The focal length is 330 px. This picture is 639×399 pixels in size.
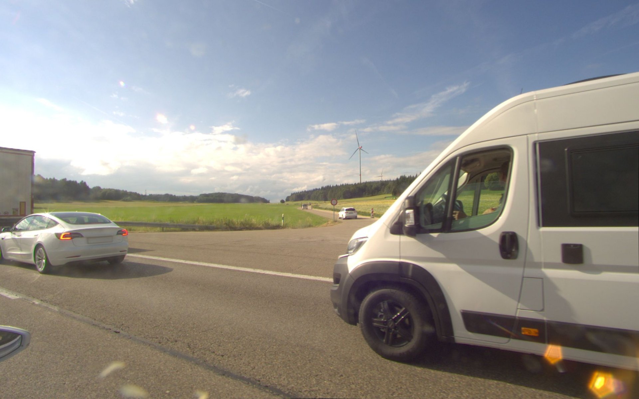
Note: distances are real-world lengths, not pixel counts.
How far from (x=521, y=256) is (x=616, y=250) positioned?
58 cm

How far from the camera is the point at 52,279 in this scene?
707 centimetres

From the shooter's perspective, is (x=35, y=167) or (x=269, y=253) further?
(x=35, y=167)

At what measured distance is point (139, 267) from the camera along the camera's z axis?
8.52 meters

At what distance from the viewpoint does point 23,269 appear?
26.9 feet

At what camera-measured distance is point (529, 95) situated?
2.75 metres

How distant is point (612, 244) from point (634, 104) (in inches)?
38.8

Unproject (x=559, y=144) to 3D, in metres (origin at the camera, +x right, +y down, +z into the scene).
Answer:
(1.86, -0.46, 2.54)

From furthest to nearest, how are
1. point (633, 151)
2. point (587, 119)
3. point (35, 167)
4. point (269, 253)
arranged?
point (35, 167) > point (269, 253) > point (587, 119) > point (633, 151)

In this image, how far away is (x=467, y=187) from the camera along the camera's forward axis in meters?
2.84

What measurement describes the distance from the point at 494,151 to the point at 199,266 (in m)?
7.63

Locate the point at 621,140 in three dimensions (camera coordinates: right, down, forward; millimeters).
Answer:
(2157, -452, 2340)

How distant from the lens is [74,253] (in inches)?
305

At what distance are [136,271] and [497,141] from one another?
8.17 m

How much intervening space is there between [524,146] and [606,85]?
0.66m

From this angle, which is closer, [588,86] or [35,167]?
[588,86]

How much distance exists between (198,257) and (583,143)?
9752 mm

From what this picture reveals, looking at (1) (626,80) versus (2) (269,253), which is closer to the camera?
(1) (626,80)

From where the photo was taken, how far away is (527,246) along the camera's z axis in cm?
262

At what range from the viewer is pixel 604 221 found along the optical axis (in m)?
2.35

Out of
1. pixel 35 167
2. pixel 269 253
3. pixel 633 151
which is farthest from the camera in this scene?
pixel 35 167

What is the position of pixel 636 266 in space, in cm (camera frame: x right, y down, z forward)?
(220, 40, 226)

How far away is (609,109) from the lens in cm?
243
